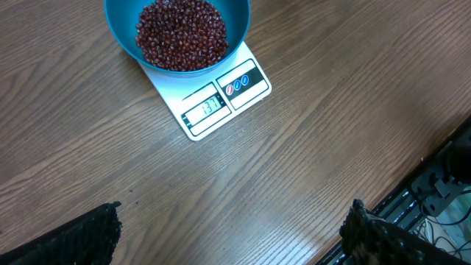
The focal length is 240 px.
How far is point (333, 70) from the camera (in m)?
0.419
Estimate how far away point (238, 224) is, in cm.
36.1
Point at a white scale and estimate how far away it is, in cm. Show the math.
Position in the image: (207, 99)
Opposite edges: (167, 104), (249, 50)
Span in the image = √((249 − 167)² + (104 − 50)²) = 98 px
Physical span ≈ 15.1 cm
Distance from the camera = focal length × physical span ÷ span in the image = 240 × 15.1 ÷ 98 = 37.0 cm
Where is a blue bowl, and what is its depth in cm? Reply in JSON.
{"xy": [123, 10], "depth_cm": 29.7}
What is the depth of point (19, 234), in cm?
31.2
